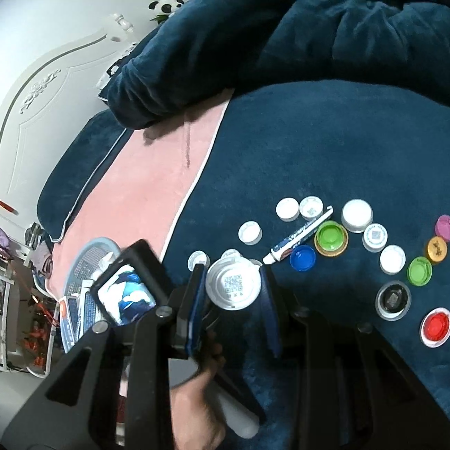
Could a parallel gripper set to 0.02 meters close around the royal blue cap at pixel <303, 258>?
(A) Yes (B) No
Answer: (B)
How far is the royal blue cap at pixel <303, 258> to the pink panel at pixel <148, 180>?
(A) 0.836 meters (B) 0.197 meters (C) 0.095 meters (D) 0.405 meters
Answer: (D)
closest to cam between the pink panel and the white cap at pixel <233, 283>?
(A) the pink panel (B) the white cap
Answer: (B)
